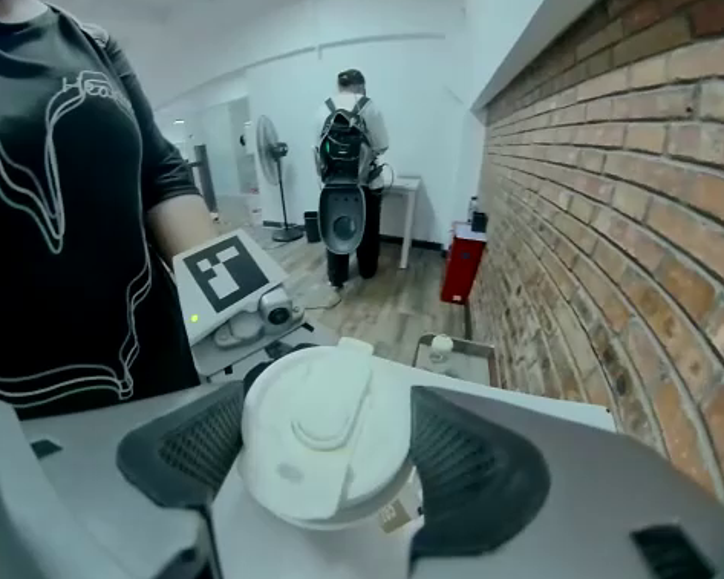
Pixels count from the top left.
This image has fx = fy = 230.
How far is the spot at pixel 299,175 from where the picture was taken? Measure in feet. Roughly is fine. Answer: 8
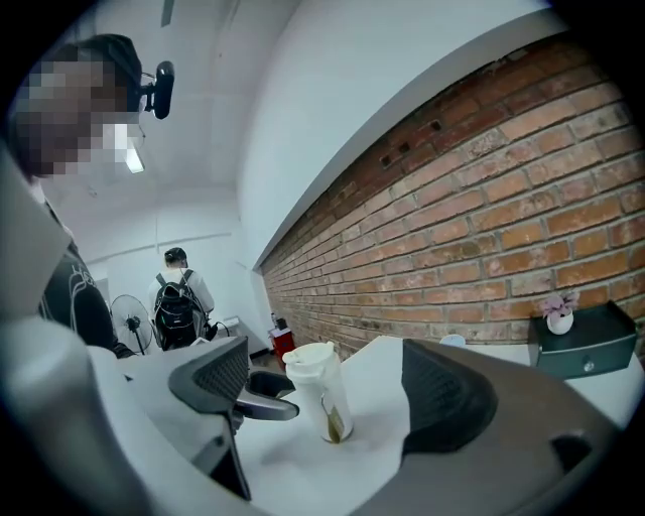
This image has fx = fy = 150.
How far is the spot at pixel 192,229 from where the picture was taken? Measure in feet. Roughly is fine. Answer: 7
